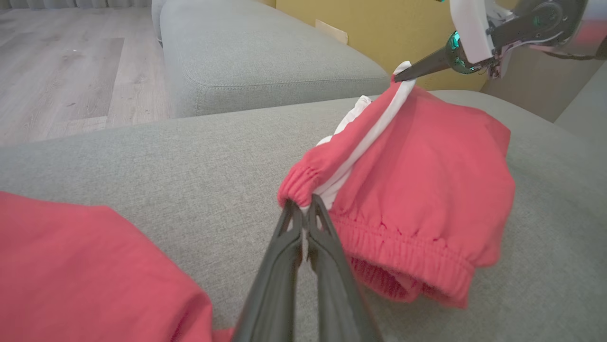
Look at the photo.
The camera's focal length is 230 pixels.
Along the camera's viewing axis, pixel (196, 55) is 0.513 metres out.
Along the camera's viewing axis, pixel (417, 193) is 0.138 metres out.
Along the camera's viewing axis, pixel (342, 212) is 0.124 metres out.
Along the camera's viewing axis, pixel (114, 314) is 0.086 metres out.
Along the camera's viewing axis, pixel (204, 204) is 0.173 metres out.
Along the camera's viewing axis, pixel (72, 53) is 1.327 metres out.
The distance between the camera and pixel (521, 102) comes out to 0.673 metres.
The 3D distance between pixel (417, 193) and pixel (196, 55) comes to 0.565 metres.
